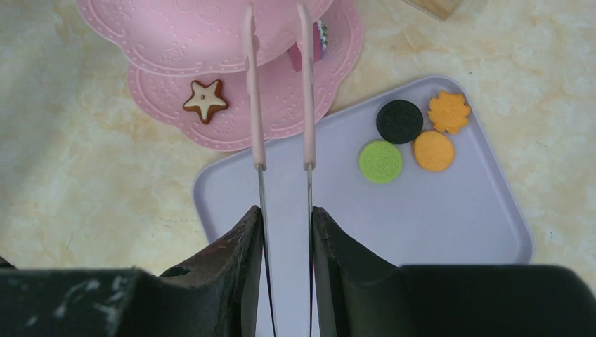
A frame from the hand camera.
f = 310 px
Operator: With a horizontal ruler's zero at the left edge of the photo, which has the smaller reading, the brown star at (204, 99) or the orange round at (433, 151)?
A: the orange round
B: the brown star
Robot: B
Operator: For someone being photographed and looking back at this camera, is the brown star at (204, 99) on their left or right?
A: right
B: left
Robot: A
Operator: If a grasp were aimed at the exact centre of this view, on which side of the gripper would the orange round at (433, 151) be, right or left?
A: left
B: right
Robot: B
Operator: Of right or left, which half of the picture lacks the black round at (399, 121)?
A: left
B: right
Robot: A
